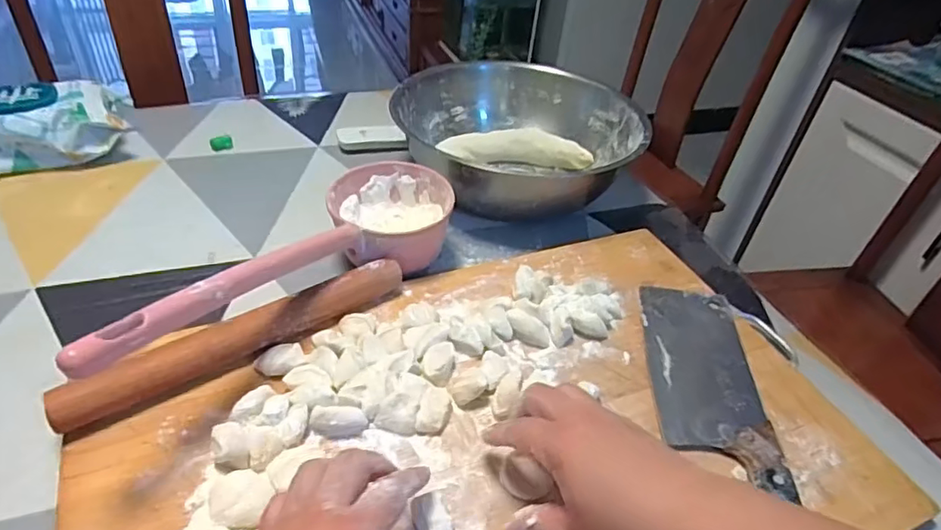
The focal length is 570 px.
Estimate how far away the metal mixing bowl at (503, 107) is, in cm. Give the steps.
Edges: (395, 123), (651, 123)
Actual size ≈ 31.5 cm
Size in pixels = 651 - 395 = 256 px
Depth = focal length × actual size / size in pixels = 570 × 31.5 / 256 = 70.1 cm
